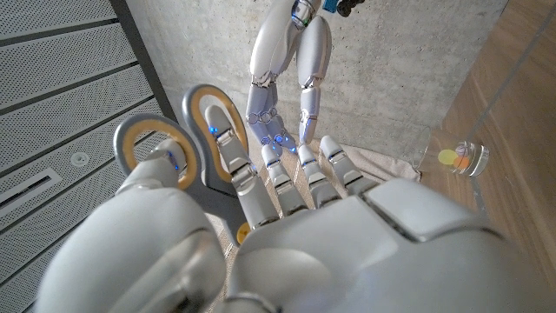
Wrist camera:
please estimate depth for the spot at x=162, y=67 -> 120.3 cm
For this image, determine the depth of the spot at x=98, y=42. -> 98.3 cm
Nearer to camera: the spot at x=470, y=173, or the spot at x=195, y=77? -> the spot at x=470, y=173
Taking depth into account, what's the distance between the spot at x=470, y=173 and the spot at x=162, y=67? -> 147.2 cm
